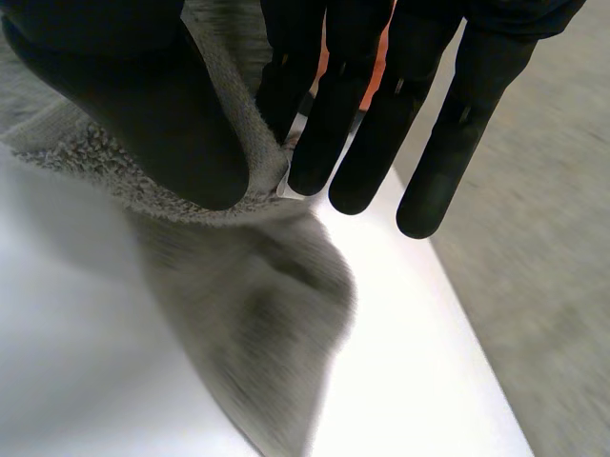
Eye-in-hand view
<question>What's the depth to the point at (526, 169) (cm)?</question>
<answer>54.1 cm.</answer>
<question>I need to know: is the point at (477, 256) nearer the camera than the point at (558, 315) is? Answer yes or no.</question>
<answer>No.</answer>
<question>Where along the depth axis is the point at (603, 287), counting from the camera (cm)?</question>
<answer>43.9 cm.</answer>
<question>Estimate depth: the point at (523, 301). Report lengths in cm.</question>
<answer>48.9 cm.</answer>
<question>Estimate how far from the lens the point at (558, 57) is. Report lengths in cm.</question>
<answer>56.5 cm.</answer>
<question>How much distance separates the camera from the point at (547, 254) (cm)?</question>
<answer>48.8 cm.</answer>
